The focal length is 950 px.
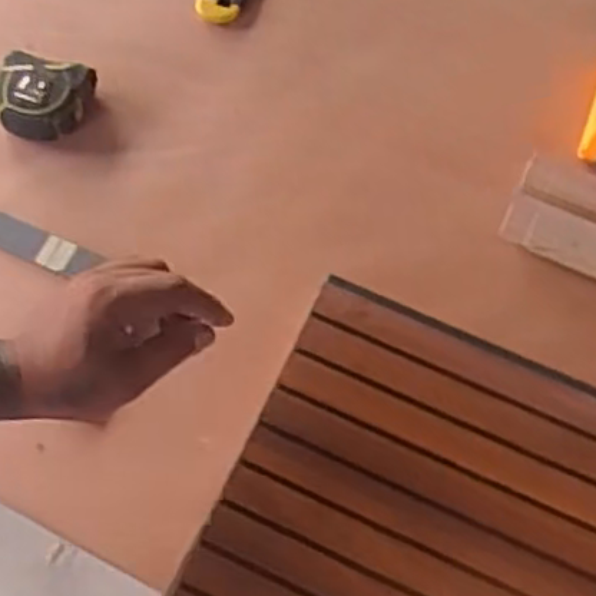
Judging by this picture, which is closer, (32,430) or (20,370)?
(20,370)

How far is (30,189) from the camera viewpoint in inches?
31.13

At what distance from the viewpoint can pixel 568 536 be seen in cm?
63.4

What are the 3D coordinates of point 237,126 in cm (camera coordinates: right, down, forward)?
(-5.3, -14.5, 81.8)

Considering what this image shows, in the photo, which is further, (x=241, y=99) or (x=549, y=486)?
(x=241, y=99)

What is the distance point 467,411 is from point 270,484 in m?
0.146

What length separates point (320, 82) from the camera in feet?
2.817

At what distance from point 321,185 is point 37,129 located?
0.241 meters

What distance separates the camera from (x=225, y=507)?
0.636 meters

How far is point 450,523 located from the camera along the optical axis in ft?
2.082

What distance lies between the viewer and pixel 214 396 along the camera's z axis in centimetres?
70.4

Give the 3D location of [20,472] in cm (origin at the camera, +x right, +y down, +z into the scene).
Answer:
(-20.4, 12.8, 68.6)

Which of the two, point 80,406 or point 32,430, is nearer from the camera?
point 80,406

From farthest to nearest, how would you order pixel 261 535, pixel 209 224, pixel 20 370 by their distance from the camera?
pixel 209 224
pixel 261 535
pixel 20 370

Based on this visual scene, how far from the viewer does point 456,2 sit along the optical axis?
910 mm

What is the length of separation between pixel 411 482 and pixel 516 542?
77 millimetres

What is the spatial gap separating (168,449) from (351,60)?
1.304 ft

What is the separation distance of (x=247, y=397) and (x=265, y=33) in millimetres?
350

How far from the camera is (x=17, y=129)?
798 millimetres

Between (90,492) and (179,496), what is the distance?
6.6cm

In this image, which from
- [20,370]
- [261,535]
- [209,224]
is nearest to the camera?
[20,370]

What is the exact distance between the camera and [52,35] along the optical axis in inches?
33.39

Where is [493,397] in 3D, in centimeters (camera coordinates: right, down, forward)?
(13.5, 6.9, 66.9)
